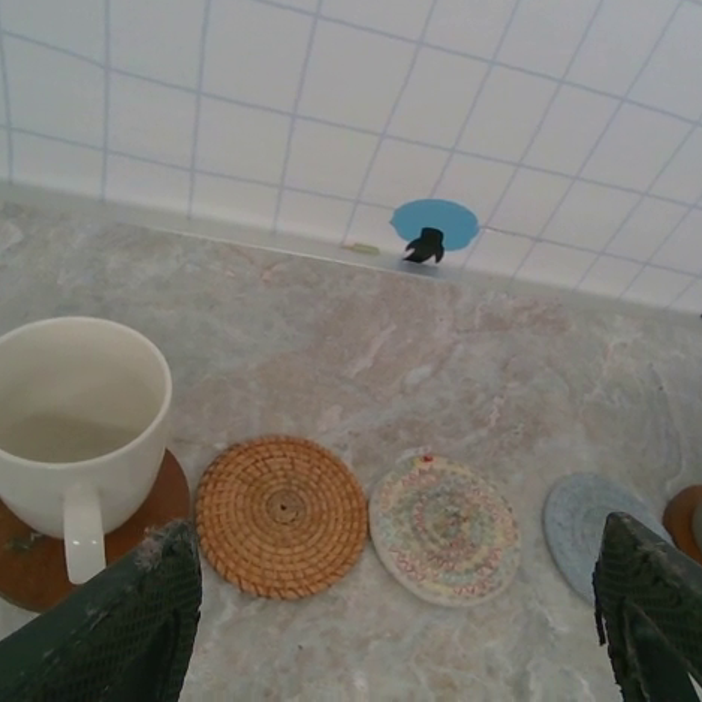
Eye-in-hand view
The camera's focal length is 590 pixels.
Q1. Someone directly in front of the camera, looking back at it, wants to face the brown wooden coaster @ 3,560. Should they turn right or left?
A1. Right.

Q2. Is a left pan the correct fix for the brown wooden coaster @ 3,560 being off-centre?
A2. Yes.

